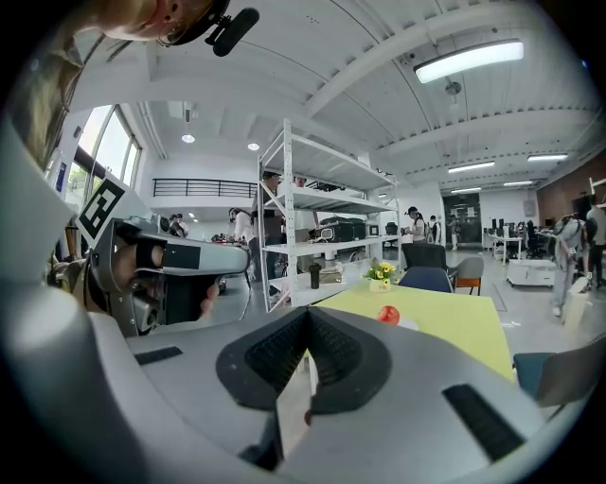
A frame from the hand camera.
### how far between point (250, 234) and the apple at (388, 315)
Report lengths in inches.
98.3 inches.

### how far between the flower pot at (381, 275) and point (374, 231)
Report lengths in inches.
48.9 inches.

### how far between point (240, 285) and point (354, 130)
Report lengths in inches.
136.3 inches.

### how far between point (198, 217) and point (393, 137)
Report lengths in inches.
299.5 inches.

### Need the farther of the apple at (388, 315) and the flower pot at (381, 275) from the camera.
The flower pot.

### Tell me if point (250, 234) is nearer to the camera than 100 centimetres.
No.

